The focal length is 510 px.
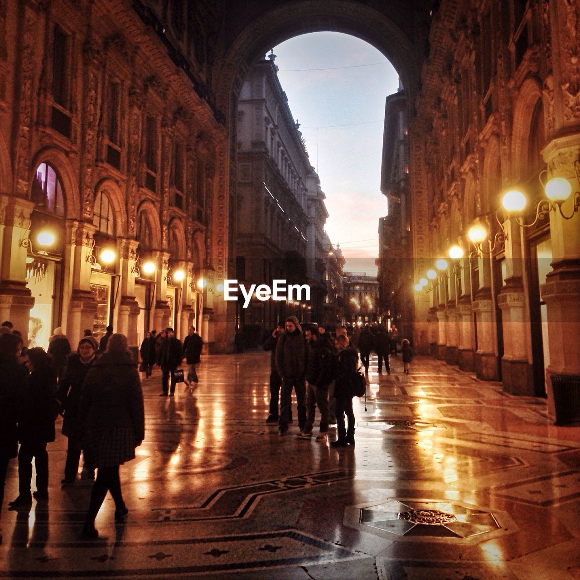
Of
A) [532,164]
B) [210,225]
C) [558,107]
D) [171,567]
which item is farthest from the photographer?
[210,225]

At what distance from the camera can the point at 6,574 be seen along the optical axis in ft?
11.9

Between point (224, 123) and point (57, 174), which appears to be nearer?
point (57, 174)

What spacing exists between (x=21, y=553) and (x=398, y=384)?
43.0 ft

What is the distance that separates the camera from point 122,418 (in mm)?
4578

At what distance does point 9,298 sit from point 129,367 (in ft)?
33.4

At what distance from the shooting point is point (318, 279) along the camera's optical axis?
247 feet

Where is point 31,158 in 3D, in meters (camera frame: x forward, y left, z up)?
(14.38, 7.33, 3.72)

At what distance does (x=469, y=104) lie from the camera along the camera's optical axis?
18.3 metres

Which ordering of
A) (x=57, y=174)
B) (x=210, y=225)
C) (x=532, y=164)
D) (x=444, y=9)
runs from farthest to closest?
(x=210, y=225)
(x=444, y=9)
(x=57, y=174)
(x=532, y=164)

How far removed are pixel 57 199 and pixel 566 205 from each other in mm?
14333

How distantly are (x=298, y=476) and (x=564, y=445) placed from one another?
4190 mm

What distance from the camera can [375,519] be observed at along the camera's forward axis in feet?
15.3

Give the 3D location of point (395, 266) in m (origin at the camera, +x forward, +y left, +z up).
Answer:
(44.38, -9.23, 2.04)

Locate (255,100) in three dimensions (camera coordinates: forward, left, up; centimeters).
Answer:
(4359, 297, 1622)

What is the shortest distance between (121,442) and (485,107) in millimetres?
15111

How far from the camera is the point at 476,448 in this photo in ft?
24.6

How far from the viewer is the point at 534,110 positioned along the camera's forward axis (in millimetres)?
12156

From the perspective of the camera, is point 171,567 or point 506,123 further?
point 506,123

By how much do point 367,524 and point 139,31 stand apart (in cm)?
2138

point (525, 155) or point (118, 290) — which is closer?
point (525, 155)

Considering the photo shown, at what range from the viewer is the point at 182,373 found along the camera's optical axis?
45.0 feet

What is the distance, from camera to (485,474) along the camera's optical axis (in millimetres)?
6102
